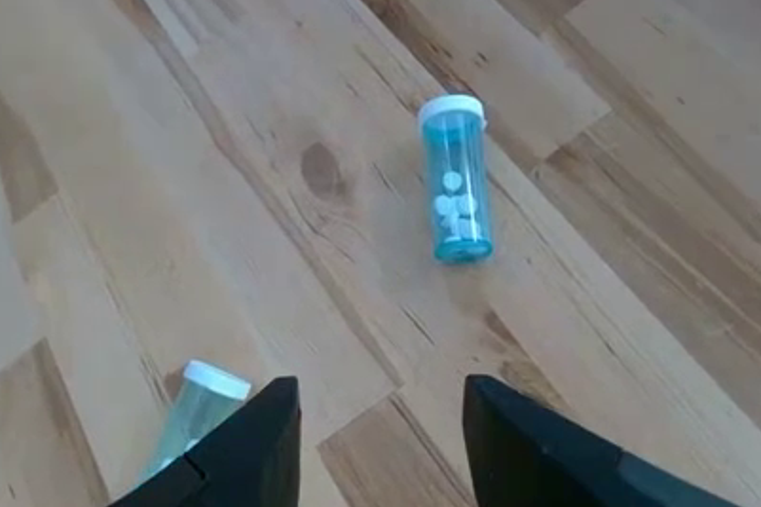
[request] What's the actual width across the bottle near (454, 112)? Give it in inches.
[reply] About 0.9 inches
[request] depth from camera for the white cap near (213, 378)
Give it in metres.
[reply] About 0.238 metres
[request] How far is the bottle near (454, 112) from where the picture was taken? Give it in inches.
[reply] About 9.4 inches
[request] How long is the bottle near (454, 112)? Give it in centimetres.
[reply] About 6.5 centimetres
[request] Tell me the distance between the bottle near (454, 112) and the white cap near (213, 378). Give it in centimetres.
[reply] About 13.9 centimetres
